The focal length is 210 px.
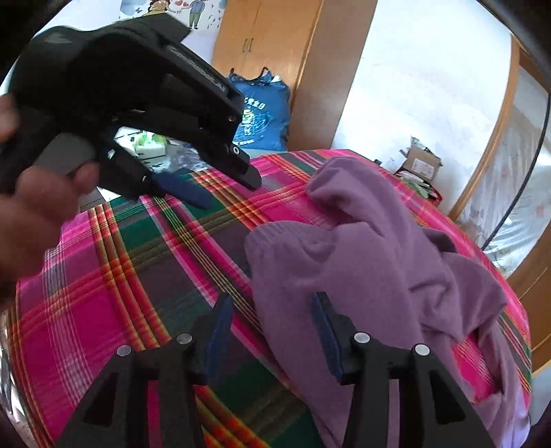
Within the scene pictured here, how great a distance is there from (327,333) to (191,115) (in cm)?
12.3

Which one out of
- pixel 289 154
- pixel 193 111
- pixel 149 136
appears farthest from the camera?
pixel 149 136

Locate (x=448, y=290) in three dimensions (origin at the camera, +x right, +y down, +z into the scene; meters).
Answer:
(0.172, 0.047, 0.150)

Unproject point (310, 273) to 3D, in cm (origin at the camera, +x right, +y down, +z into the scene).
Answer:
(2.4, 2.1, 13.9)

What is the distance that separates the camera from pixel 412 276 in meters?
0.15

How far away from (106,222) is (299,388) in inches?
9.20

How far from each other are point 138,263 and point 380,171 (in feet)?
1.67

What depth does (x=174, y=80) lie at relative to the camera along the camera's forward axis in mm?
63

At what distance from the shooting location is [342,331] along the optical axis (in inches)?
3.20

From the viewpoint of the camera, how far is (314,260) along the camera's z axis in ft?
0.48

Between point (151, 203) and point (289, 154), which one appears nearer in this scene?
point (151, 203)

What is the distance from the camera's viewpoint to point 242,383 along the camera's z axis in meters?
0.11

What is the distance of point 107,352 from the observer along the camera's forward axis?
0.10 metres

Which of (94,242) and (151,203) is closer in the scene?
(94,242)

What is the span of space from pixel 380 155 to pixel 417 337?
4.470 feet

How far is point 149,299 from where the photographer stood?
13.4 cm

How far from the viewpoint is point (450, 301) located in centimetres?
14.4

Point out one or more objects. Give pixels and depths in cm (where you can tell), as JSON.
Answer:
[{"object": "open cardboard box", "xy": [422, 162], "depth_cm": 88.7}, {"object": "blue printed bag", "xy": [261, 113], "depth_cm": 59.0}, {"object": "plaid bedspread", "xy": [137, 262], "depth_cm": 15.3}, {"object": "crumpled purple garment", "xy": [378, 262], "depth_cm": 13.3}, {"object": "tall wooden wardrobe", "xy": [275, 44]}]
